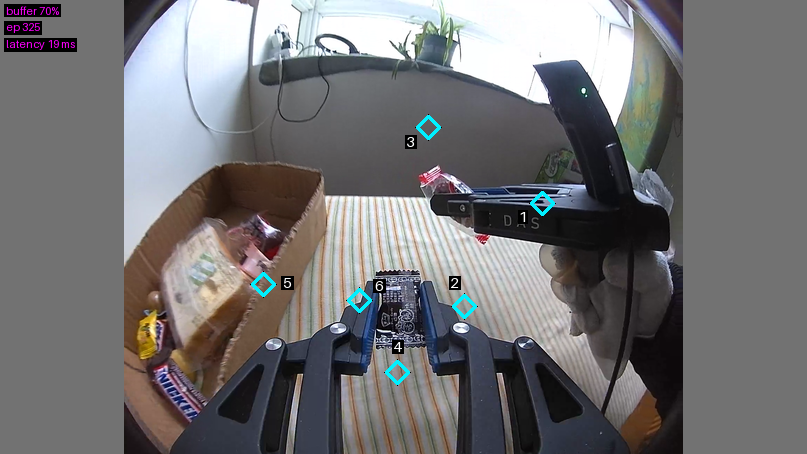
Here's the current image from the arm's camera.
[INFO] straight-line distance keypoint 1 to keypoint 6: 6.0 inches
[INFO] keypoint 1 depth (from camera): 3.5 inches
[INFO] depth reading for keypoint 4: 5.3 inches
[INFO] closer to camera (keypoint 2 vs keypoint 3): keypoint 2
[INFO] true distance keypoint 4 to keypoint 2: 3.4 inches
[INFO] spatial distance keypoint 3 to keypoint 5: 24.5 inches
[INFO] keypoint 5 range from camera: 3.9 inches
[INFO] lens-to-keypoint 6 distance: 6.8 inches
